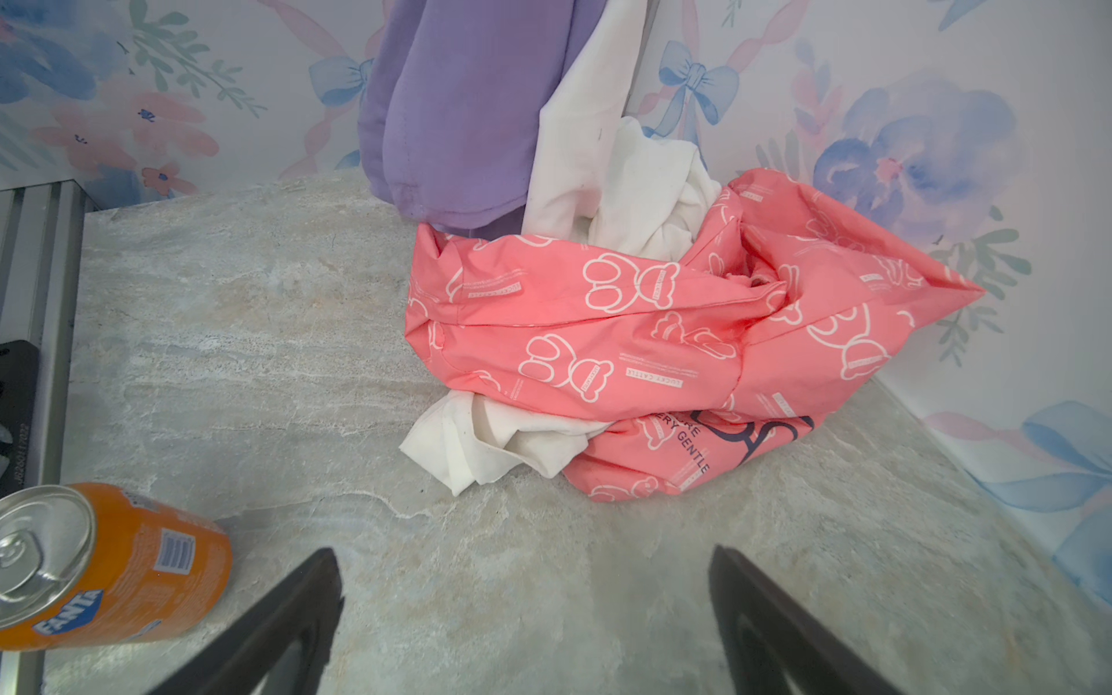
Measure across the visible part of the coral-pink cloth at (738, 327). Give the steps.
Actual size ≈ 40.8 cm
Opposite edges: (438, 377), (979, 288)
Apparent size = √((979 − 438)² + (377 − 288)²) = 548 px
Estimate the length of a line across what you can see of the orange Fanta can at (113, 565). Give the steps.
Actual size ≈ 7.5 cm
Opposite edges: (109, 484), (118, 642)
Apparent size = √((118 − 109)² + (642 − 484)²) = 158 px
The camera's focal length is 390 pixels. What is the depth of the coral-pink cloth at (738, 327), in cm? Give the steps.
Depth = focal length × actual size / apparent size = 390 × 40.8 / 548 = 29.0 cm
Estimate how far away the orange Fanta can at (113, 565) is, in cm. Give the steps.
Depth = focal length × actual size / apparent size = 390 × 7.5 / 158 = 18.5 cm
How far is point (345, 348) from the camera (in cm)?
36.1
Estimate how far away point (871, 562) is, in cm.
32.0
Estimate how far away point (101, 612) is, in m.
0.175
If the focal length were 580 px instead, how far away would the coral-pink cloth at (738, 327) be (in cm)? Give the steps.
Depth = focal length × actual size / apparent size = 580 × 40.8 / 548 = 43.2 cm
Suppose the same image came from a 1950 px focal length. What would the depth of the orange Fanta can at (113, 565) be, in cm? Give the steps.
Depth = focal length × actual size / apparent size = 1950 × 7.5 / 158 = 92.6 cm
